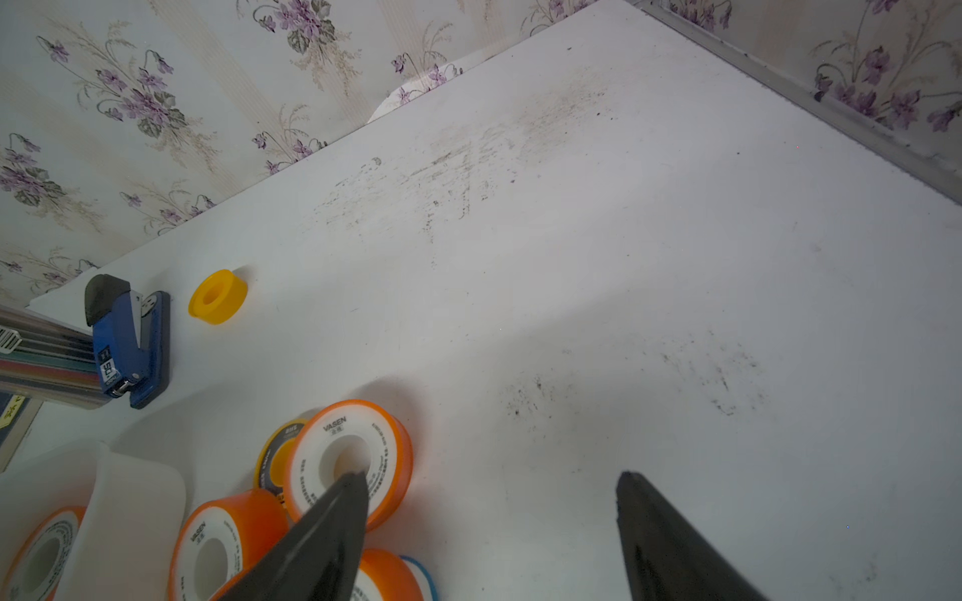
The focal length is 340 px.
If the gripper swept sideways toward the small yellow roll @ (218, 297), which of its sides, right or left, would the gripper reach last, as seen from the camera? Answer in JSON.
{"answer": "left"}
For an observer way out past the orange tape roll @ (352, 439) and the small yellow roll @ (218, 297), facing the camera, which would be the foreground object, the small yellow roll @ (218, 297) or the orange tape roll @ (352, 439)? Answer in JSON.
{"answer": "the small yellow roll"}
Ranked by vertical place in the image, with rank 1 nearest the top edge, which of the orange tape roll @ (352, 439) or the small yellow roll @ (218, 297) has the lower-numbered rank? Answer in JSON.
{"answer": "the small yellow roll"}
